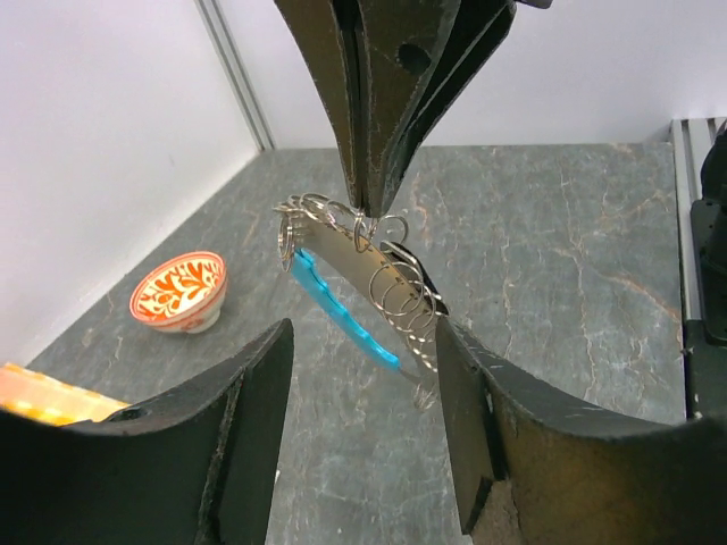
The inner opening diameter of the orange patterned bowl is 107 millimeters.
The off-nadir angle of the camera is 51°.
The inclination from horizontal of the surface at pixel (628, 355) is 0°.
